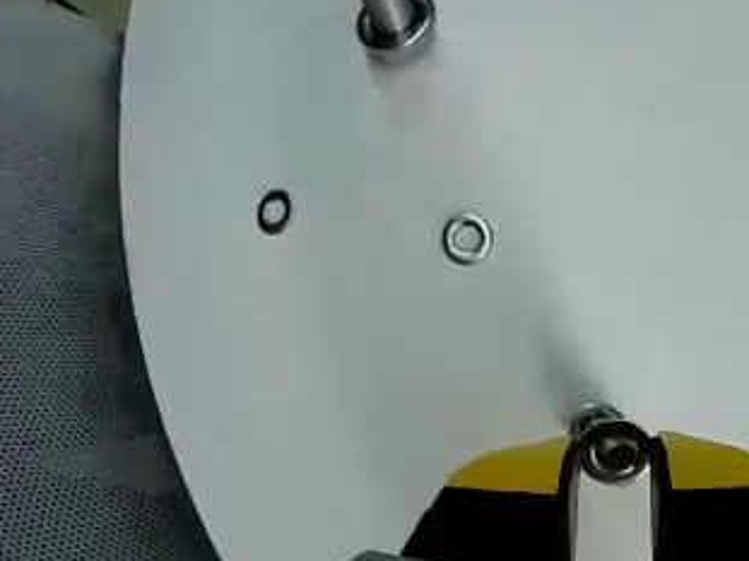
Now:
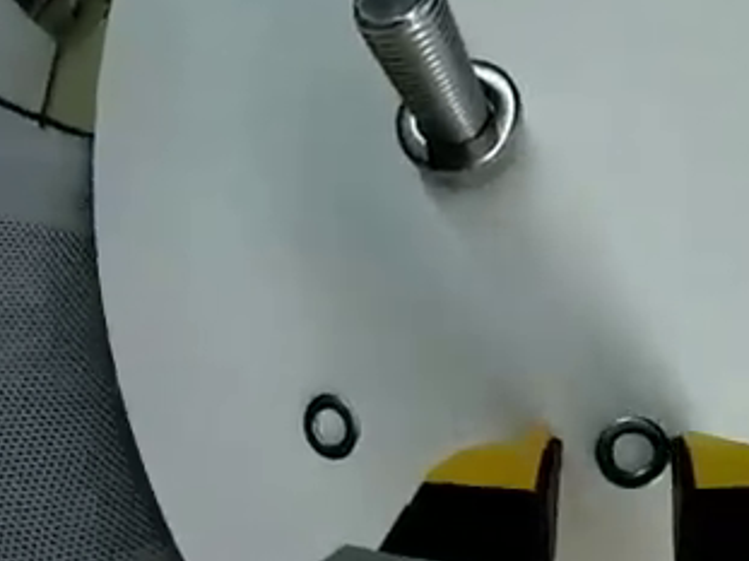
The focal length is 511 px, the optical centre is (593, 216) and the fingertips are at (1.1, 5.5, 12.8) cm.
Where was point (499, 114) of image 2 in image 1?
[420, 19]
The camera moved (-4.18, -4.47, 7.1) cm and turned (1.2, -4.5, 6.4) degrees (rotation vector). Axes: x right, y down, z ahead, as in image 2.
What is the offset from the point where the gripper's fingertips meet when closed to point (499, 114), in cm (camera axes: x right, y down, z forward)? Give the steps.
Match in image 1: (420, 19)
Lens distortion: too large to triangulate
Depth ~ 13.6 cm
Right of the camera = (x - centre x) * depth / focal length = (499 - 593) * 13.6 / 511 = -2.5 cm
Down from the camera = (y - centre y) * depth / focal length = (114 - 216) * 13.6 / 511 = -2.7 cm
From the fingertips = (right, down, depth) - fingertips = (-2.5, -2.7, 13.6) - (1.1, 5.5, 12.8) = (-3.6, -8.2, 0.8) cm
If I closed now, would that point be between the fingertips? no
